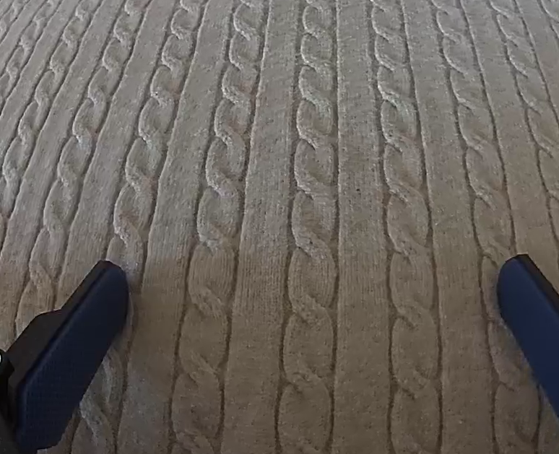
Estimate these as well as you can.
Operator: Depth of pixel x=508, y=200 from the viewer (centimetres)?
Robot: 11.0 cm
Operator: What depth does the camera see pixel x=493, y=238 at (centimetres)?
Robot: 10.6 cm
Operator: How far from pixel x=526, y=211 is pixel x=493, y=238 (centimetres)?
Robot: 1.4 cm
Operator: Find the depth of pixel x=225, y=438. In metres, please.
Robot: 0.090 m
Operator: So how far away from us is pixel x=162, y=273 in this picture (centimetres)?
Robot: 11.0 cm
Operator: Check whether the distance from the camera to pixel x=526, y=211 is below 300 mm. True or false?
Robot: True
